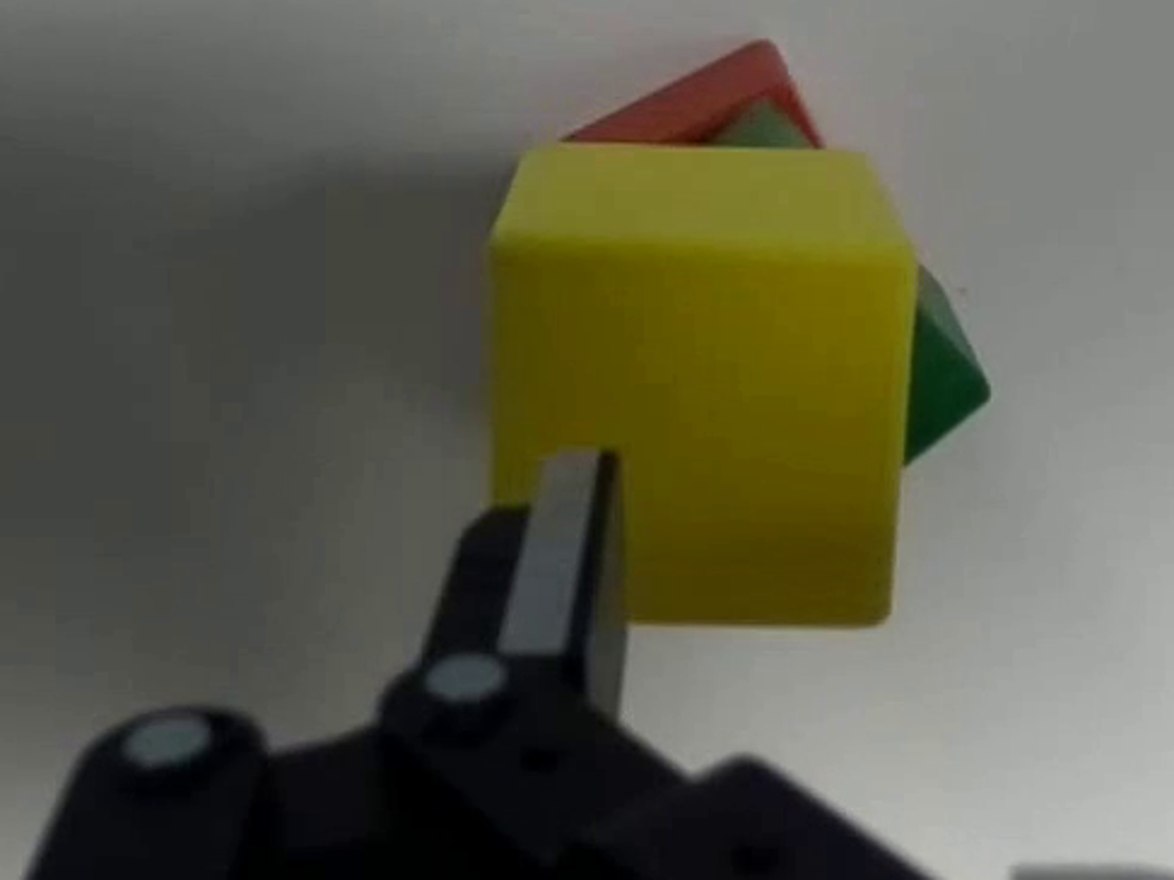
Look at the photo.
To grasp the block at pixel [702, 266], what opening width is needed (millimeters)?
47 millimeters

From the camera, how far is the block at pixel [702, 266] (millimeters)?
186 millimeters

